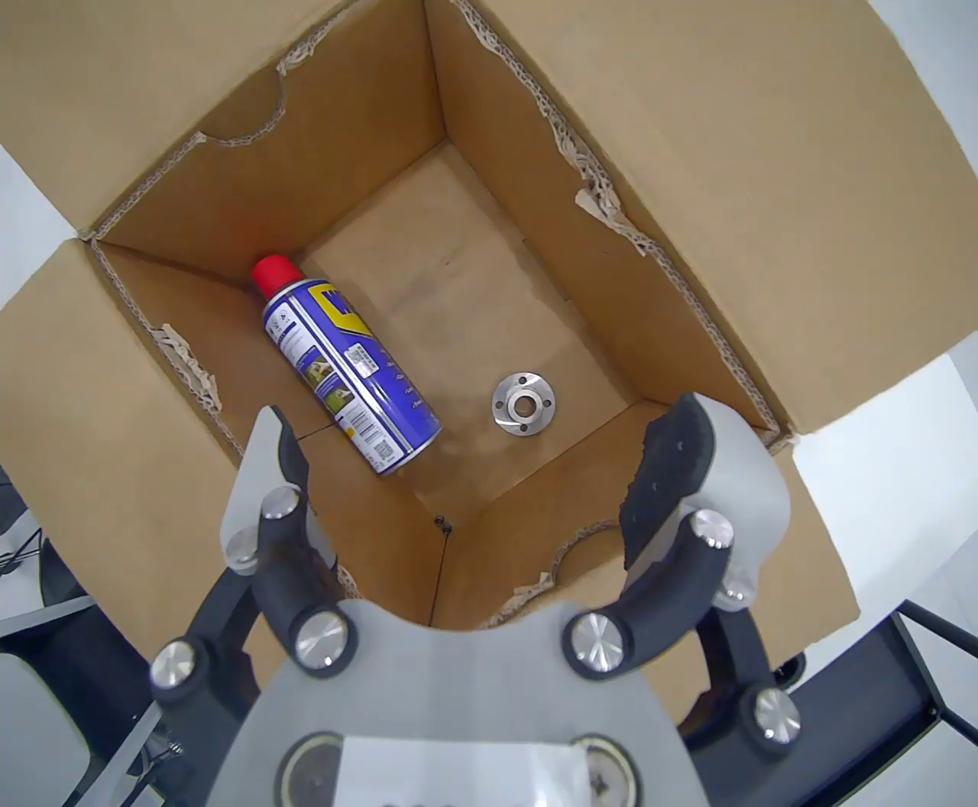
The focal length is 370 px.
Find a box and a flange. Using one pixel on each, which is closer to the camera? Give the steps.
Box: pixel (687, 192), depth ~ 15.7 cm
Flange: pixel (525, 402), depth ~ 32.8 cm
Comparison: 15.7 < 32.8
Closer: box
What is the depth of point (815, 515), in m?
0.177
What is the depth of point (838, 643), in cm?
34.7
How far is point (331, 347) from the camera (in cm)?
26.7
